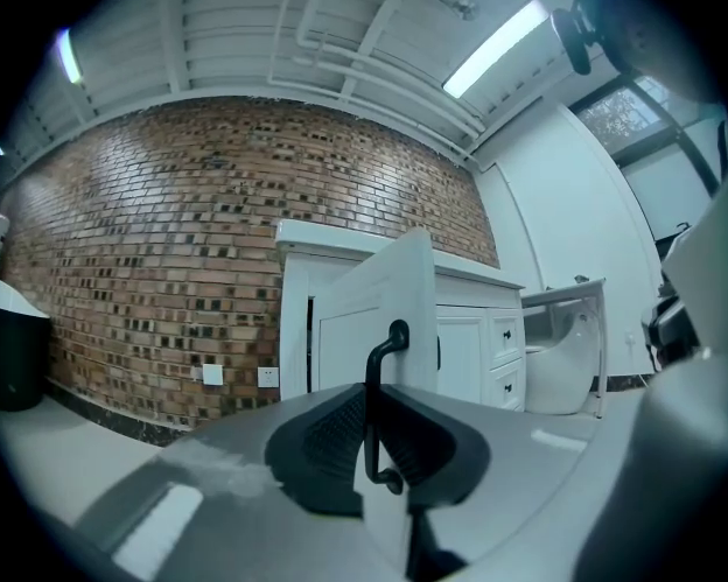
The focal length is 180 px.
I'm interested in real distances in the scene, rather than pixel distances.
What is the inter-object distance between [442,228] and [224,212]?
1345 mm

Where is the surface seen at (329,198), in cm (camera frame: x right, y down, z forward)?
(-18.6, -49.9, 88.0)

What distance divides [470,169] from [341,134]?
179.2 cm

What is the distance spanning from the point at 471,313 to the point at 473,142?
2.53 metres

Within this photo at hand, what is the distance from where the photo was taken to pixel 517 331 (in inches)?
25.40

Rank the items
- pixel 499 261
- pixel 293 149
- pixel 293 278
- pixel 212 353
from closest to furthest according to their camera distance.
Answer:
pixel 293 278 < pixel 212 353 < pixel 293 149 < pixel 499 261

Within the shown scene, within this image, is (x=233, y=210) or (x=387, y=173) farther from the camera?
(x=387, y=173)

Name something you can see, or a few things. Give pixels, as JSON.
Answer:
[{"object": "black door handle", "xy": [392, 341]}]

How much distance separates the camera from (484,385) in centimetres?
48.6

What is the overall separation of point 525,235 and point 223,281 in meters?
2.35

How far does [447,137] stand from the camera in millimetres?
1719

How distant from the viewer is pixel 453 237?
122.3 cm

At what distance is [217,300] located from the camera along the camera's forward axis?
2.018ft

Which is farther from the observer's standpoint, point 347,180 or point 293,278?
point 347,180

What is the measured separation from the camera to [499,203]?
154.5cm

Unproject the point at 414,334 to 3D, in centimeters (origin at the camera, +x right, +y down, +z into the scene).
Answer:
(3.4, 2.9, 11.3)

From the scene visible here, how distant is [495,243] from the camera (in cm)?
160.5

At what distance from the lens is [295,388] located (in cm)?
29.6
